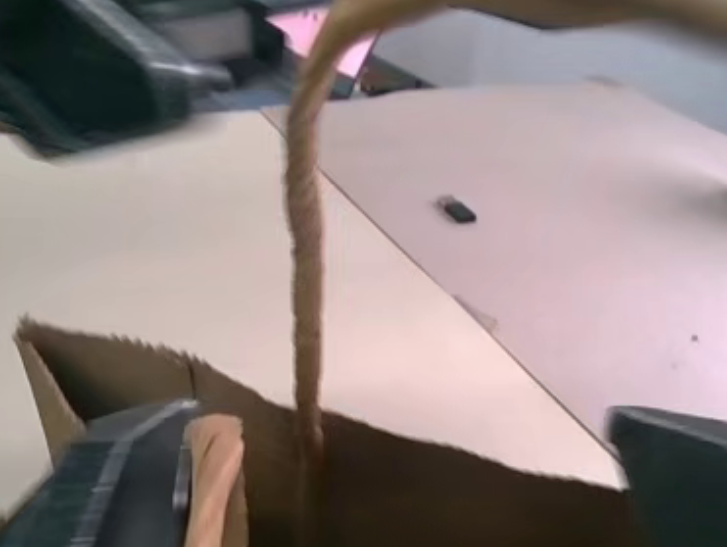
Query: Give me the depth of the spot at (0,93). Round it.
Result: That's 0.10 m.
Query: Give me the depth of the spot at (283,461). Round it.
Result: That's 0.16 m.
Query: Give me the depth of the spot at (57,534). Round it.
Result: That's 0.06 m.
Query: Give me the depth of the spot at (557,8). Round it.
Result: That's 0.09 m.
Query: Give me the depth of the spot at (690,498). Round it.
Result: That's 0.08 m.
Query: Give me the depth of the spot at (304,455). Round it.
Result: That's 0.16 m.
